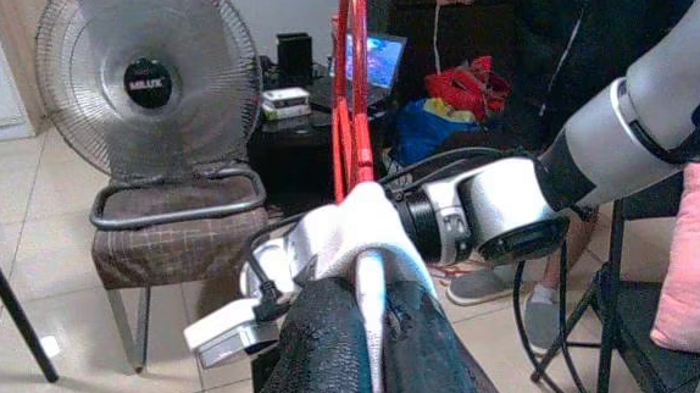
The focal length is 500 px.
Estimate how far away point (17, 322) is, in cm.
117.5
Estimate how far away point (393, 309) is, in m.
0.077
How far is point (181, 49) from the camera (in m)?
1.009
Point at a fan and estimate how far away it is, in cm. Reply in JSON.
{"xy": [149, 72], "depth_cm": 99.9}
